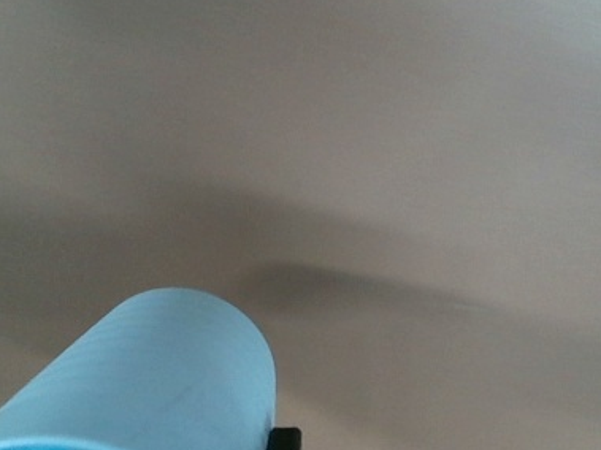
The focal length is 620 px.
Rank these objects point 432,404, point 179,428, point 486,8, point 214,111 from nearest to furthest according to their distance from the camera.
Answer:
point 179,428
point 486,8
point 214,111
point 432,404

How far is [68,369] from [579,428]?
18.4cm

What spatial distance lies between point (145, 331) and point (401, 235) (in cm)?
9.1

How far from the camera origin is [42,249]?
0.222 meters

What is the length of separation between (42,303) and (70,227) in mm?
37

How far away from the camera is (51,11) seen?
184mm

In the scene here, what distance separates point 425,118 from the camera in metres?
0.182

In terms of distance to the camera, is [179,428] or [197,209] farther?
[197,209]

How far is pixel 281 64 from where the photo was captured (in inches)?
7.14

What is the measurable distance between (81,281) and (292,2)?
126 millimetres

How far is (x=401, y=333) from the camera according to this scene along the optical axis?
21.6 centimetres

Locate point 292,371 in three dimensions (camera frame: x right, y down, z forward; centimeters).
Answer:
(-0.3, 5.5, 23.0)

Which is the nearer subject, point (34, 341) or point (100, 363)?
point (100, 363)

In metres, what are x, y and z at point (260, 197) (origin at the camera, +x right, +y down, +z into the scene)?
(-0.013, -0.009, 0.201)

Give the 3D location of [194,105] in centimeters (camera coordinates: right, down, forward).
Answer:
(-3.3, -3.7, 19.1)

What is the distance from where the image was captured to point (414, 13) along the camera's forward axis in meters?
0.170

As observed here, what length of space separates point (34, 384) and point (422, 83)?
0.420ft

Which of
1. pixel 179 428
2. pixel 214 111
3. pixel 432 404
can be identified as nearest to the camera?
pixel 179 428

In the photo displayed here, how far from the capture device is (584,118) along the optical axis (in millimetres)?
176

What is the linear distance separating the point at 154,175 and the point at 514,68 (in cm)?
11.6

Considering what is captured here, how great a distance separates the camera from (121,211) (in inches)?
8.29

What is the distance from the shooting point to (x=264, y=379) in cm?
16.0

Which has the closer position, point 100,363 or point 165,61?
point 100,363
